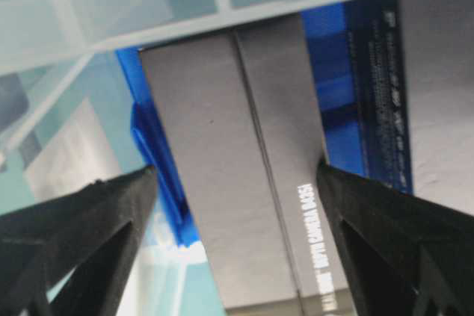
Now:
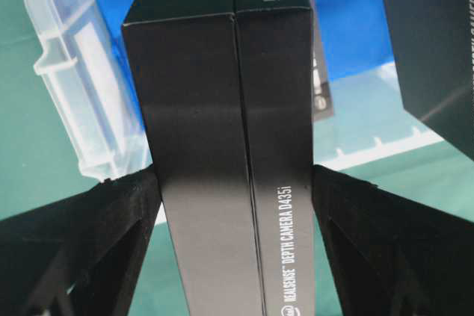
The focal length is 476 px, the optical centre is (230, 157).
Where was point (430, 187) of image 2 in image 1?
out of view
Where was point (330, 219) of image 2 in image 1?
on the gripper
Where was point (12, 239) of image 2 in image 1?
on the gripper
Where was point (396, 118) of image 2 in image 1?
out of view
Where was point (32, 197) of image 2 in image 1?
hidden
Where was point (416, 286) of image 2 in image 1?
on the gripper
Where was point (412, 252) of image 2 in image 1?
on the gripper
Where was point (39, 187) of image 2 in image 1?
hidden
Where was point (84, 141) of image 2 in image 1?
out of view
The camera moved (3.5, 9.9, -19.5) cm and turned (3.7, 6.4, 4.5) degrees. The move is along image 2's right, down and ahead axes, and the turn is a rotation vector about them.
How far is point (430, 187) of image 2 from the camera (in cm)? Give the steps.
Same point in image 1: out of view, so can't triangulate
Depth by eye ≈ 57.3 cm
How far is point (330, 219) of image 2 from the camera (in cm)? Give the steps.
Same point in image 1: it moves with the camera, so can't triangulate
Depth by eye ≈ 14.2 cm
